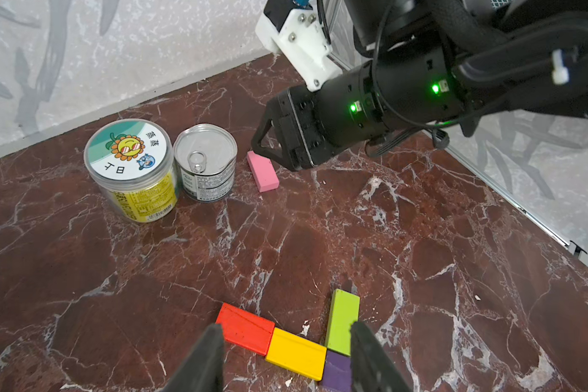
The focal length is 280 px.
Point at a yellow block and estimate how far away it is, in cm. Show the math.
Position in the image: (293, 352)
Edges: (270, 343), (323, 365)
Span in pixels = sqrt((323 - 270)^2 + (365 - 343)^2) = 57 px
Physical span ≈ 5.9 cm
Depth = focal length * physical span / span in pixels = 280 * 5.9 / 57 = 29.0 cm
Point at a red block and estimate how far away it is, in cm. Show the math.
Position in the image: (248, 329)
Edges: (217, 318), (270, 340)
Span in pixels = sqrt((270 - 217)^2 + (340 - 318)^2) = 57 px
Physical span ≈ 6.0 cm
Depth = focal length * physical span / span in pixels = 280 * 6.0 / 57 = 29.5 cm
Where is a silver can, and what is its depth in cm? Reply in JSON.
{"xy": [206, 148], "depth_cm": 35.3}
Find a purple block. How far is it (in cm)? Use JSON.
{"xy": [335, 380], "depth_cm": 28.6}
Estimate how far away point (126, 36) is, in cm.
41.4
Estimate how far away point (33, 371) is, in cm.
25.8
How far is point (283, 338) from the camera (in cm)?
29.9
